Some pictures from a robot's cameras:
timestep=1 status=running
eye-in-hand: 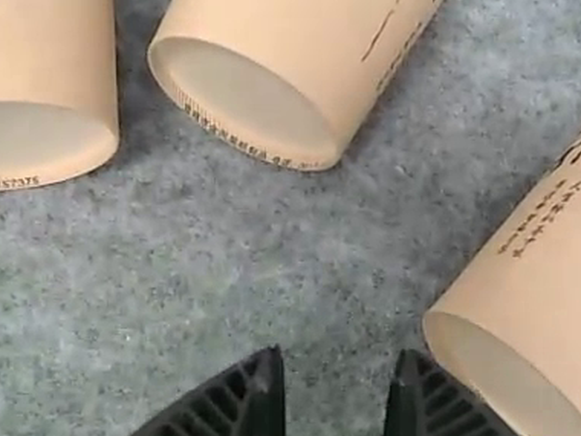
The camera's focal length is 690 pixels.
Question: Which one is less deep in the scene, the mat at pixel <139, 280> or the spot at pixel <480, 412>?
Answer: spot at pixel <480, 412>

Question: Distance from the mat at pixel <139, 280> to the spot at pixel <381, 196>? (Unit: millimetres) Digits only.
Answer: 69

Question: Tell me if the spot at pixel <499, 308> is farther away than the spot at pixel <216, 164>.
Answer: no

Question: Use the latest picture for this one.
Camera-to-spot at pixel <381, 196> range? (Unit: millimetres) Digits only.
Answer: 193

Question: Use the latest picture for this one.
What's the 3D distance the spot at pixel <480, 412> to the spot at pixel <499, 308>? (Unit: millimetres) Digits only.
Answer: 34

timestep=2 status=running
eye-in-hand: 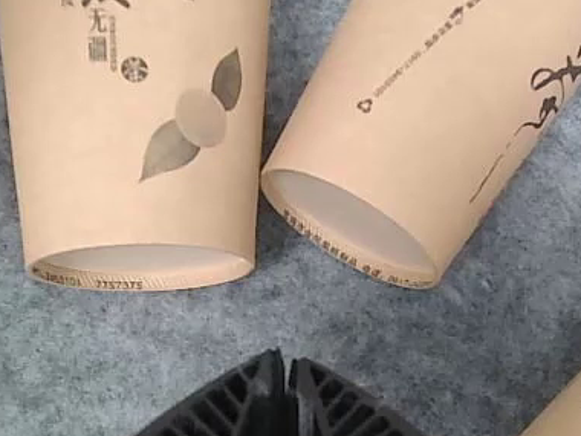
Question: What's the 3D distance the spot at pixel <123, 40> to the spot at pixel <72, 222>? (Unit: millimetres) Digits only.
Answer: 39

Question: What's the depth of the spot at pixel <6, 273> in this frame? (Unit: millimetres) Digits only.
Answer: 186

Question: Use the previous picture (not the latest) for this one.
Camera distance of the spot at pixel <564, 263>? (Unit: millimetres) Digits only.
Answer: 139

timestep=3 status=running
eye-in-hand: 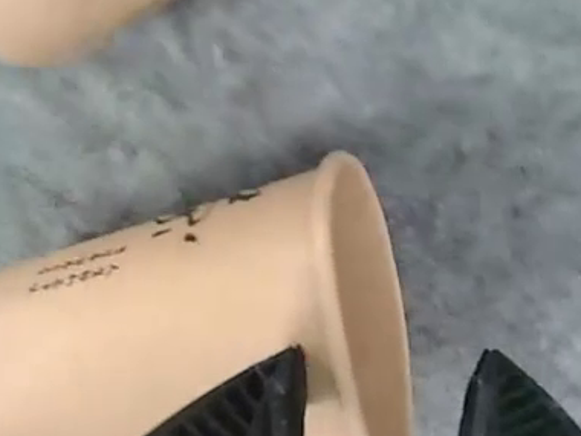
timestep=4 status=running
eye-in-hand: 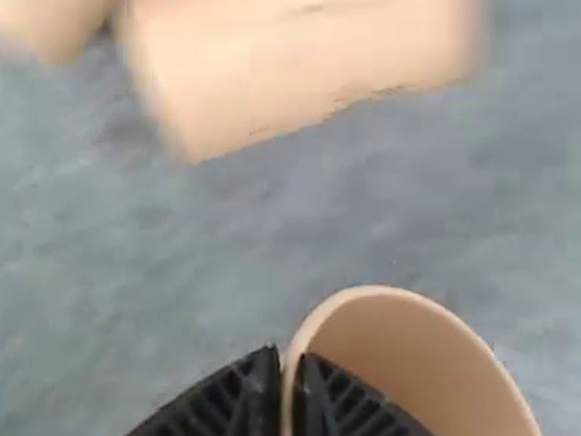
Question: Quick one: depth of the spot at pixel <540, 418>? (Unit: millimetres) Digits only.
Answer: 343

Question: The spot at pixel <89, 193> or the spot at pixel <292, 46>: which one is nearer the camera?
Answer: spot at pixel <292, 46>

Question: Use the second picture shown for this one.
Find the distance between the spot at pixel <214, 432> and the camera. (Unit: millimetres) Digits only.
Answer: 111

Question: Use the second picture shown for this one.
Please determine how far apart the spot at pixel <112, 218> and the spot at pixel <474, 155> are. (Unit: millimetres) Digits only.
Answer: 80

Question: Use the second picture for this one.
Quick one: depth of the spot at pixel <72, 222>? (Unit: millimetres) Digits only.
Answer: 142

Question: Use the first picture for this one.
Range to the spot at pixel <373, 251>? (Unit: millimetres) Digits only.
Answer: 186

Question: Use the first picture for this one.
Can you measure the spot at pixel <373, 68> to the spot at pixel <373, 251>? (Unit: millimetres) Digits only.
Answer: 51

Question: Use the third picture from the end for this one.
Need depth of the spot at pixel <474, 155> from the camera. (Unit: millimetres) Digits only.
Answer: 156

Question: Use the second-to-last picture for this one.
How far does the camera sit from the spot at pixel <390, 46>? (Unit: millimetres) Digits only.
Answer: 151

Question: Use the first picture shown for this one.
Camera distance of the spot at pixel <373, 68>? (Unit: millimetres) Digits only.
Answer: 160

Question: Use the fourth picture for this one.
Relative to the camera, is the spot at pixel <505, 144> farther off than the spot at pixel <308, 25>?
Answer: yes

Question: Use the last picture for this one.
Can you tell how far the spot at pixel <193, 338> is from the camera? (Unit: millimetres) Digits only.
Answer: 276

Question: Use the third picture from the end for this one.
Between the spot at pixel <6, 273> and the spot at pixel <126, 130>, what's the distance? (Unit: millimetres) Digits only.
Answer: 66

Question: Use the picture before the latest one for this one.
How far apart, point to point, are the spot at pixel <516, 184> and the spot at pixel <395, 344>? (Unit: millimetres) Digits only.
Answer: 51

